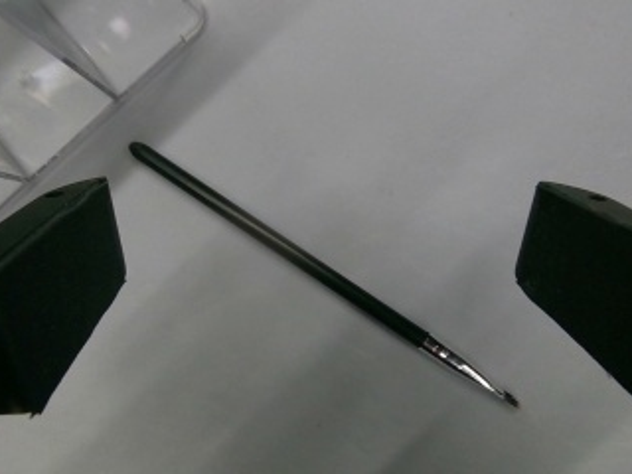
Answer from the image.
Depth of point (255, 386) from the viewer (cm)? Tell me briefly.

The estimated depth of point (255, 386) from the camera is 14.1 cm.

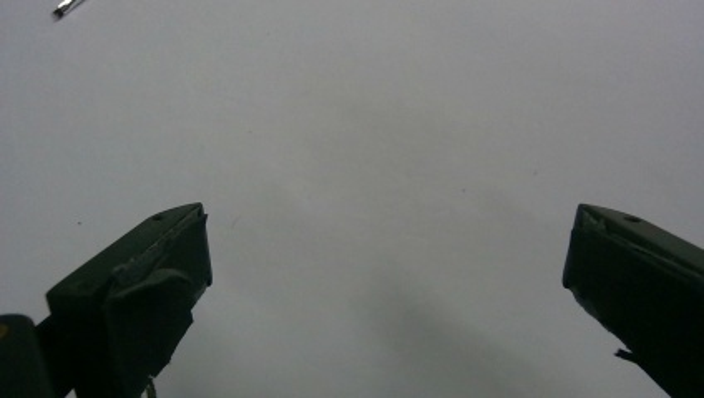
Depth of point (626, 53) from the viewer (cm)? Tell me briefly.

The estimated depth of point (626, 53) from the camera is 21.5 cm.

